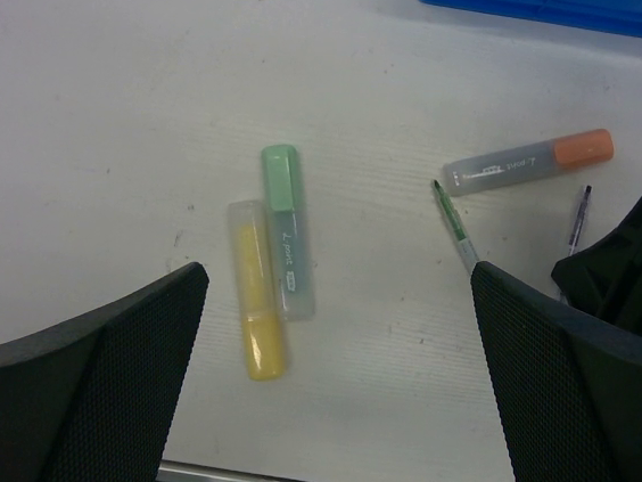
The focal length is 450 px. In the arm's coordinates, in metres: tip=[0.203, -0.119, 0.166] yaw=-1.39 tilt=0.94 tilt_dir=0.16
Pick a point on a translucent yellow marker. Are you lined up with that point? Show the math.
Translucent yellow marker: at (255, 311)
Going straight down, the gripper lands at: (335, 281)
Gap right in the image ≈ -0.051 m
Gap up in the image ≈ -0.019 m
Image right, in the arm's axes = (cos(yaw), sin(yaw)) = (cos(-1.39), sin(-1.39)) = (0.180, -0.984)
Image up, in the arm's axes = (-sin(yaw), cos(yaw)) = (0.984, 0.180)
Move = gap right × image right + gap up × image up = -0.051 × (0.180, -0.984) + (-0.019) × (0.984, 0.180) = (-0.028, 0.047) m
Goal = tip + move = (0.203, -0.119) + (-0.028, 0.047) = (0.175, -0.072) m
Length of the move = √((-0.028)² + 0.047²) = 0.055 m
Lined up (within 0.02 m)? 0.055 ≥ 0.02, so no
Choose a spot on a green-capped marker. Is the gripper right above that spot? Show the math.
Green-capped marker: at (286, 231)
Going straight down, the gripper lands at: (335, 281)
Gap right in the image ≈ -0.033 m
Gap up in the image ≈ 0.032 m
Image right, in the arm's axes = (cos(yaw), sin(yaw)) = (cos(-1.39), sin(-1.39)) = (0.180, -0.984)
Image up, in the arm's axes = (-sin(yaw), cos(yaw)) = (0.984, 0.180)
Move = gap right × image right + gap up × image up = -0.033 × (0.180, -0.984) + 0.032 × (0.984, 0.180) = (0.026, 0.038) m
Goal = tip + move = (0.203, -0.119) + (0.026, 0.038) = (0.229, -0.081) m
Length of the move = √(0.026² + 0.038²) = 0.046 m
Lined up (within 0.02 m)? 0.046 ≥ 0.02, so no
